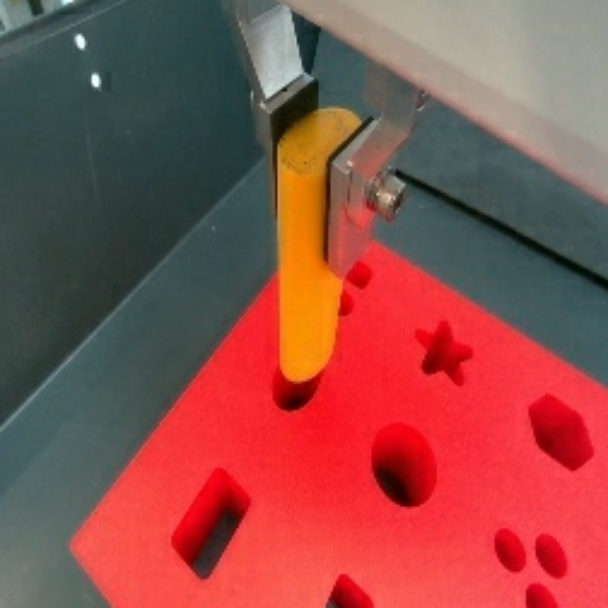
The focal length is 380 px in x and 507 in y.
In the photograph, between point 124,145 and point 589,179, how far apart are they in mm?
294

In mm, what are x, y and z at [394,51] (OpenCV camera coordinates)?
(18, -38, 75)

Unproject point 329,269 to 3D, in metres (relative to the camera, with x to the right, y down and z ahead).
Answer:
(0.010, -0.010, 0.149)

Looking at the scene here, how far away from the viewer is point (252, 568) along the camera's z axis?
17.2 cm

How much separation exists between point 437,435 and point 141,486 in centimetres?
15.9

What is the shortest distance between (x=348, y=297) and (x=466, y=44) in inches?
7.72

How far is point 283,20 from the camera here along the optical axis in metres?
0.12

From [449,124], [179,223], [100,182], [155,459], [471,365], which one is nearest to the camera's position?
[155,459]

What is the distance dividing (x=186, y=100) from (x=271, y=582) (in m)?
0.28

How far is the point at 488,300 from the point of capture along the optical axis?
331 millimetres

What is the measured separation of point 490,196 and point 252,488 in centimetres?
31.7

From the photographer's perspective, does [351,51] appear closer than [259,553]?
No

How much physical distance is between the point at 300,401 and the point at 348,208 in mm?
158

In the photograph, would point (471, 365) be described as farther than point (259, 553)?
Yes

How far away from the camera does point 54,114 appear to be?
9.37 inches

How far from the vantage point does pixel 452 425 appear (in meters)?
0.21

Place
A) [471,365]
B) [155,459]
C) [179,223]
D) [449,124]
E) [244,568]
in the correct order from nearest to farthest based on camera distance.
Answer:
1. [244,568]
2. [155,459]
3. [471,365]
4. [179,223]
5. [449,124]

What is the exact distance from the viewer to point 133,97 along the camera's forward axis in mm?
279

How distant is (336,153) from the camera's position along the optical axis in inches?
4.71

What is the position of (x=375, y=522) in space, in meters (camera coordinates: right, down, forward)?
(0.035, 0.081, 0.186)

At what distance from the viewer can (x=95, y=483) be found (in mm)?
233

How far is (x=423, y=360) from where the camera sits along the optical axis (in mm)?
236

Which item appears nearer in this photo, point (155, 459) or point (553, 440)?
point (155, 459)
